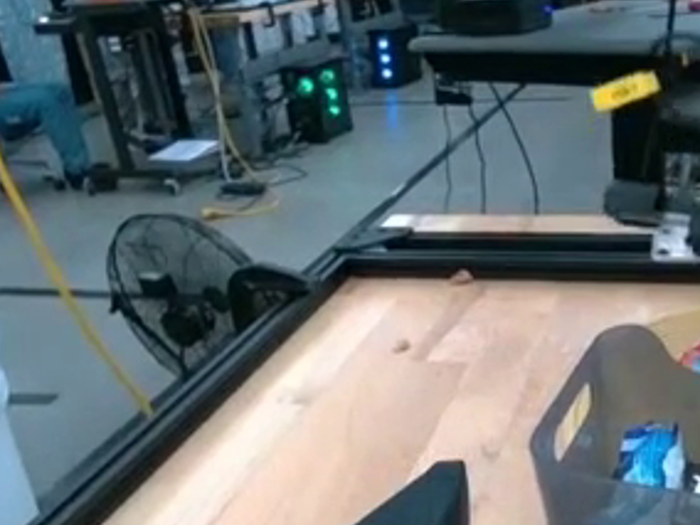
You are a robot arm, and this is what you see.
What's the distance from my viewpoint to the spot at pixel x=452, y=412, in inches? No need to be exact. approximately 21 inches
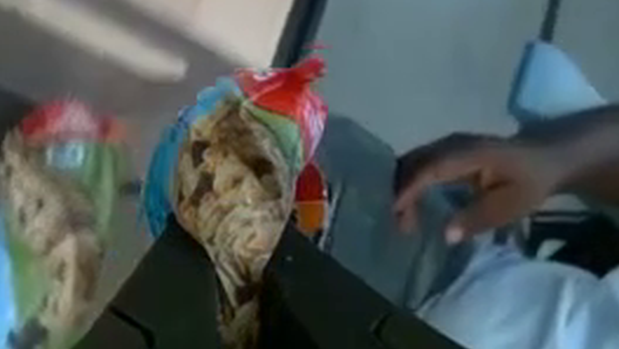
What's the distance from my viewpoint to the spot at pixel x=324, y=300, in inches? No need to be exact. approximately 3 inches
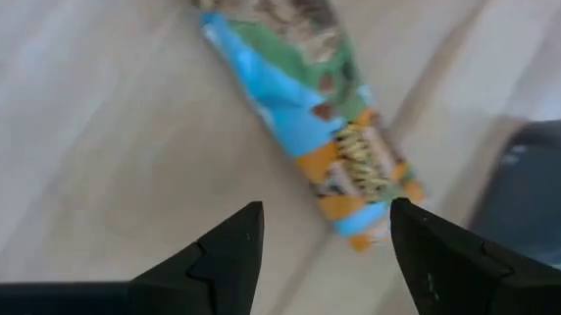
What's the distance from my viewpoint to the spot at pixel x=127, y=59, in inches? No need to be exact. approximately 4 inches
